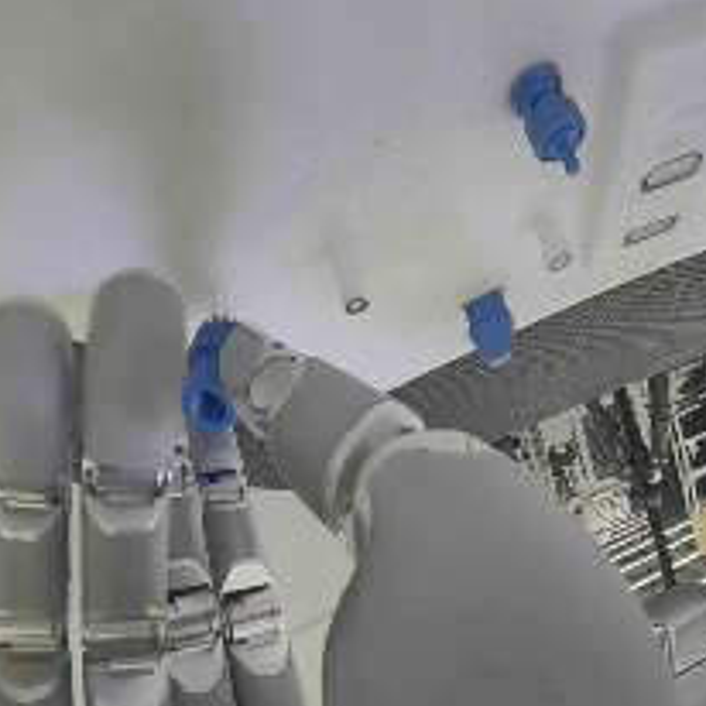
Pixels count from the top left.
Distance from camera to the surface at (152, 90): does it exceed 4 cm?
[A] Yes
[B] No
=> A
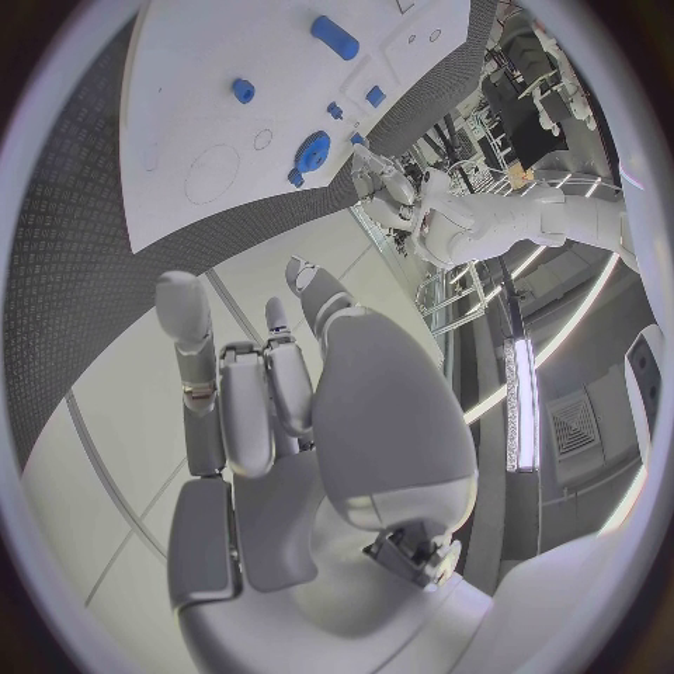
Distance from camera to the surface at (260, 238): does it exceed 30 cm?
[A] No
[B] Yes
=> B
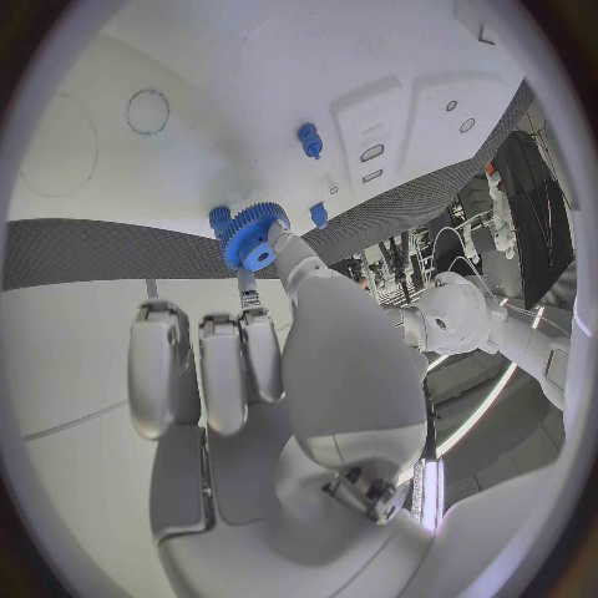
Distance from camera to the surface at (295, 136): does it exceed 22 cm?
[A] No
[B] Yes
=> A
